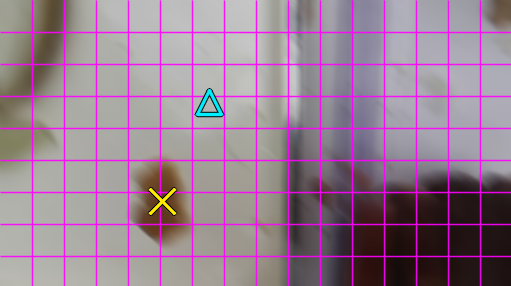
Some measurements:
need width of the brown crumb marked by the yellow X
I'd put it at 1.4 cm.
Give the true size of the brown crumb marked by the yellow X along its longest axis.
About 2.4 cm.
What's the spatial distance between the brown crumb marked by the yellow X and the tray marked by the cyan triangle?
approx 3.5 cm
